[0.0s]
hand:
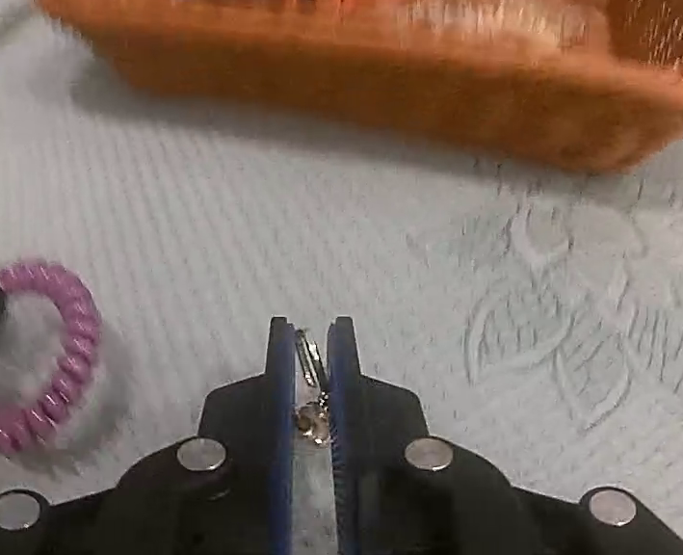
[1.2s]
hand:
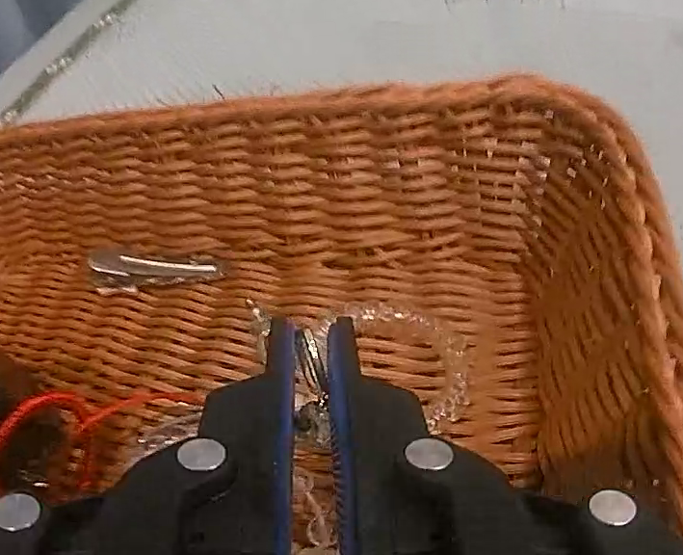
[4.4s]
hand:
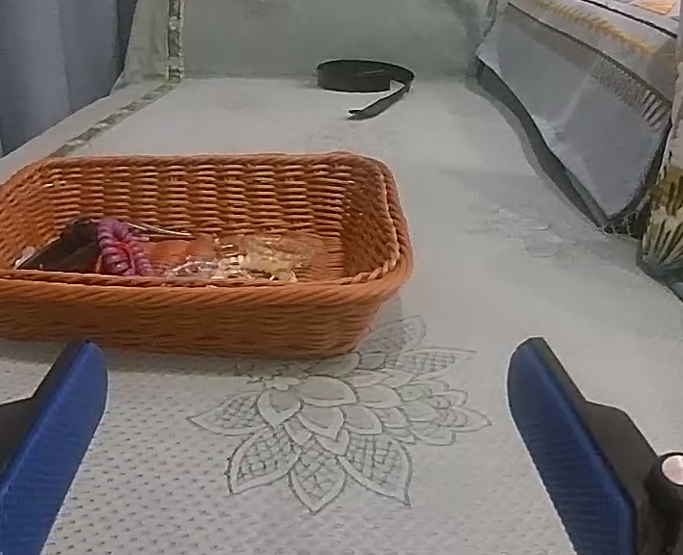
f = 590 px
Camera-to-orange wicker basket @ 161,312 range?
Approximately 30.7 centimeters.

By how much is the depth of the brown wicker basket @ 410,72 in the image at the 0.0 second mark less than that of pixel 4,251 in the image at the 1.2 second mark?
6.1 centimeters.

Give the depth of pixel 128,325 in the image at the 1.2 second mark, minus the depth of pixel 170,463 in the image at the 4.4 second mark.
-4.8 centimeters.

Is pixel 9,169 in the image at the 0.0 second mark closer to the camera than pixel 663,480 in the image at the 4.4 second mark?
No.

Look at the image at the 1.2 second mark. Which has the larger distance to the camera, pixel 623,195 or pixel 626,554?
Pixel 623,195.

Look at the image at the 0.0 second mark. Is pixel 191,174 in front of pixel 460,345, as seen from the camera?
No.

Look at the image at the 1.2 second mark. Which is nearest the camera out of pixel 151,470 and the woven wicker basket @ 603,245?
Pixel 151,470.

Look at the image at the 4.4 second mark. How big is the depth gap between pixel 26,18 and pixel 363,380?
Approximately 48.9 centimeters.

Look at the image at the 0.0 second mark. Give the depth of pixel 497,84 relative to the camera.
Approximately 18.5 centimeters.

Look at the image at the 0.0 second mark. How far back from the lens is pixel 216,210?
Approximately 21.5 centimeters.

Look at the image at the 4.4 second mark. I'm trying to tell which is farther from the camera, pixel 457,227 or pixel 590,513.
Pixel 457,227.

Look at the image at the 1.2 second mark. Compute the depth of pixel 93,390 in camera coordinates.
Approximately 20.1 centimeters.

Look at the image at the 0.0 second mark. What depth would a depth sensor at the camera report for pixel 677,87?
Approximately 15.8 centimeters.

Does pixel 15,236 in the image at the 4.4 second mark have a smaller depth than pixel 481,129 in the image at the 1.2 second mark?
No.

